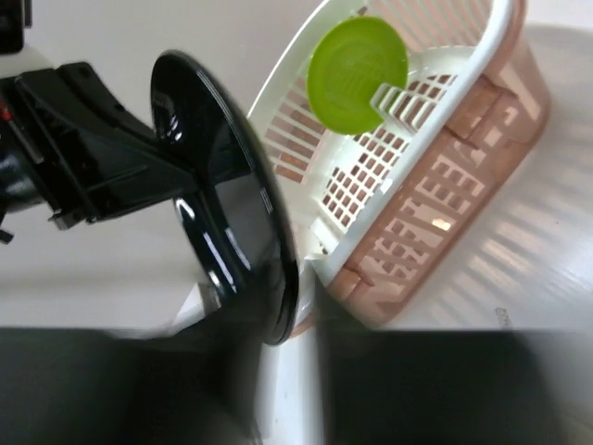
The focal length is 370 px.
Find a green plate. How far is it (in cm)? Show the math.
Position in the image: (361, 55)
Opposite edges: (323, 124), (387, 24)
Size in the image = sqrt((387 - 323)**2 + (124 - 24)**2) = 119 px
Physical size ~ 14.7 cm
Distance from the camera = focal length * physical size / size in the image = 370 * 14.7 / 119 = 45.7 cm
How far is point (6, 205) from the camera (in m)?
0.275
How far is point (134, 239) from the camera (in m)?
0.765
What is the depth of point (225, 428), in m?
0.078
